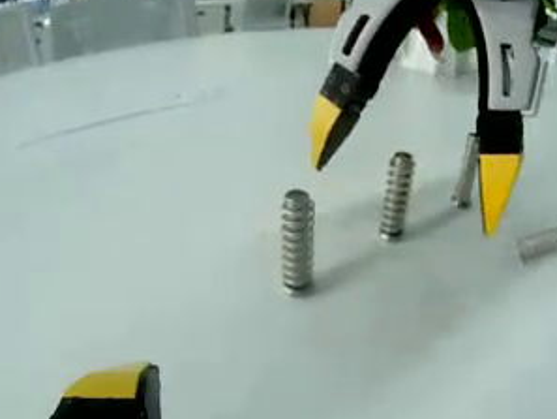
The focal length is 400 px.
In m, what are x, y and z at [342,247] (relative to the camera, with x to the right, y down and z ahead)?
(0.040, 0.024, 0.248)

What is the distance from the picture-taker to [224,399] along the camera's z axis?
161mm

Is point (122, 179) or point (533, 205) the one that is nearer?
point (533, 205)

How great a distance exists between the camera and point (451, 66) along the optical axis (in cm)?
66.0

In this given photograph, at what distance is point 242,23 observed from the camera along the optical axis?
295.8 centimetres

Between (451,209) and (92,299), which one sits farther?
(451,209)

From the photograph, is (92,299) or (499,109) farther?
(92,299)

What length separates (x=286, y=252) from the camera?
0.662 feet

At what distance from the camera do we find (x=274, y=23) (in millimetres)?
3039

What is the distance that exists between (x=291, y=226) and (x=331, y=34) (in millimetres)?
1035

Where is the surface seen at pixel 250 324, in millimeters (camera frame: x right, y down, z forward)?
(-16, 58, 198)

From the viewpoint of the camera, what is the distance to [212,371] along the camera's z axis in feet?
0.569

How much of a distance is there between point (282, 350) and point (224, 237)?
0.325 ft

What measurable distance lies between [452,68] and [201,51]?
21.36 inches

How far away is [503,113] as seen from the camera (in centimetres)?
16.7

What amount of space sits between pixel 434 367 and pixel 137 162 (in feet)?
1.013

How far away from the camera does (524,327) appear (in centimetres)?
17.7
